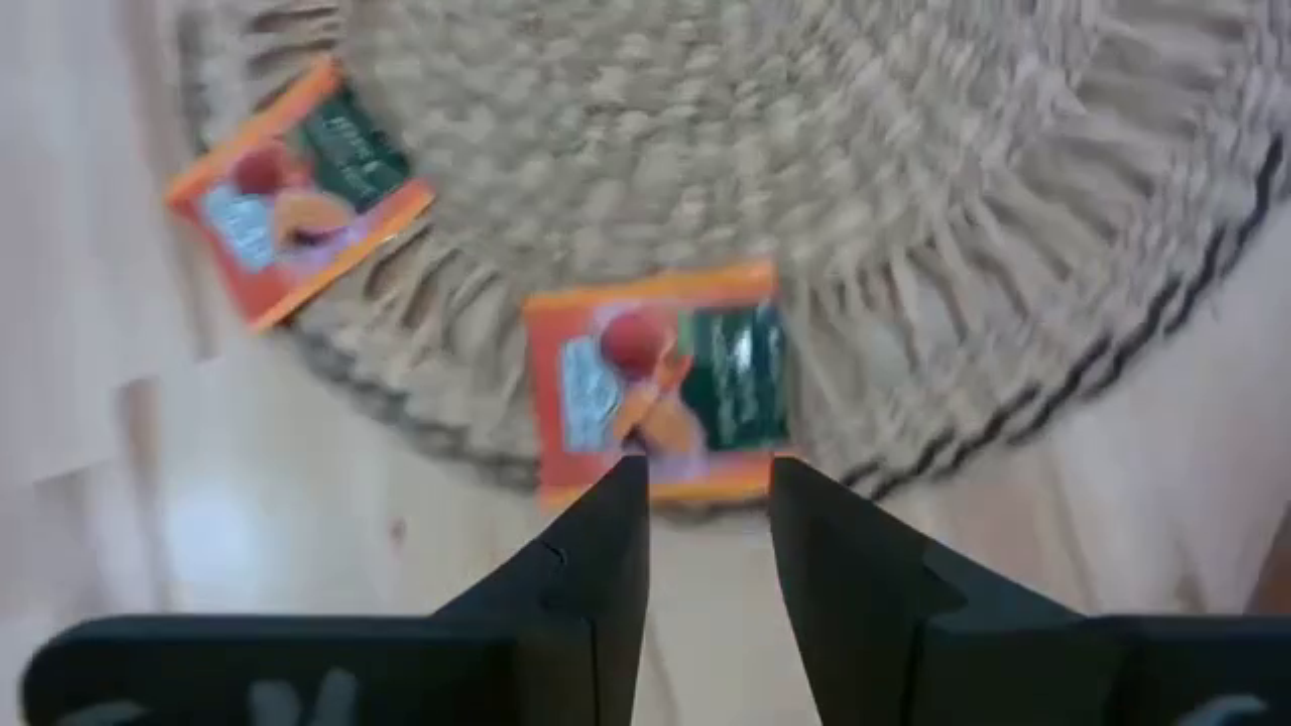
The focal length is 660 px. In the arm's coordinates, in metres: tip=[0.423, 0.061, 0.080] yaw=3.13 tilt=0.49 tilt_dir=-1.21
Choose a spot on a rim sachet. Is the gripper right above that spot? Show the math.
Rim sachet: pixel (656, 394)
Where the gripper would land: (737, 457)
Offset right in the image ≈ -0.023 m
Offset up in the image ≈ 0.018 m
Image right, in the arm's axes = (cos(yaw), sin(yaw)) = (cos(3.13), sin(3.13)) = (-1.000, 0.012)
Image up, in the arm's axes = (-sin(yaw), cos(yaw)) = (-0.012, -1.000)
Move = offset right * image right + offset up * image up = -0.023 * (-1.000, 0.012) + 0.018 * (-0.012, -1.000) = (0.023, -0.018) m
New position = tip + move = (0.423, 0.061) + (0.023, -0.018) = (0.446, 0.043) m
Length of the move = sqrt(0.023^2 + (-0.018)^2) = 0.029 m
Lined up (within 0.02 m)? 0.029 >= 0.02, so no
